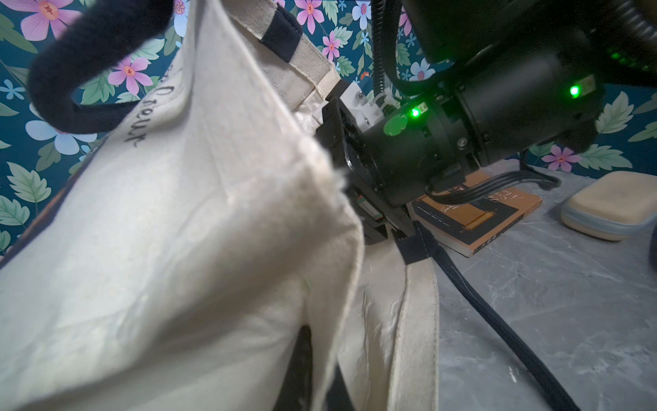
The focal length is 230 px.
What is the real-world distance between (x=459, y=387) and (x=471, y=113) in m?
0.204

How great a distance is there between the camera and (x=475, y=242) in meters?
0.318

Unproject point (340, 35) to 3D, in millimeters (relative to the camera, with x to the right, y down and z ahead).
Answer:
(67, -458, 652)

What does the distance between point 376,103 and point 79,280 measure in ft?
0.692

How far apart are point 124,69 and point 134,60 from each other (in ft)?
0.085

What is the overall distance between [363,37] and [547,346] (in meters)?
0.775

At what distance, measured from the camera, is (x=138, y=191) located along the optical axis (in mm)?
82

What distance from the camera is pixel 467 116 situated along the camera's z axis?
0.367ft

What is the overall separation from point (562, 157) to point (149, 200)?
726 millimetres

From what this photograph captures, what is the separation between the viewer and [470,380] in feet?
0.636

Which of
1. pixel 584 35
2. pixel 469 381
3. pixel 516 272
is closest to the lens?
pixel 584 35

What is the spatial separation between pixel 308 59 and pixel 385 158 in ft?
0.427

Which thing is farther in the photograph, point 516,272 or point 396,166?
point 516,272

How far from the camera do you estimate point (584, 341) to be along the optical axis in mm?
211

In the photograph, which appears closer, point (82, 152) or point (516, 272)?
point (516, 272)

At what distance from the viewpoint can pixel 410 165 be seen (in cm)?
13.2

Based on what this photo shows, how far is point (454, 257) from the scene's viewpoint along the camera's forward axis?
12.25 inches

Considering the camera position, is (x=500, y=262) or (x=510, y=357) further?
(x=500, y=262)

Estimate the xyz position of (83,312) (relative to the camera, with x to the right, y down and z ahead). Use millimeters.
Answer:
(-65, 27, 63)

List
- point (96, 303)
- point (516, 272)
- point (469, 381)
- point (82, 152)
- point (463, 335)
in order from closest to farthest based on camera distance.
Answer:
point (96, 303), point (469, 381), point (463, 335), point (516, 272), point (82, 152)

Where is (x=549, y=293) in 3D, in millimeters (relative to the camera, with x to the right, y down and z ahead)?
(259, 90, 256)

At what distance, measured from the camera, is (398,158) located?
0.133 meters

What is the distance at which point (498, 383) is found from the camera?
0.191 m
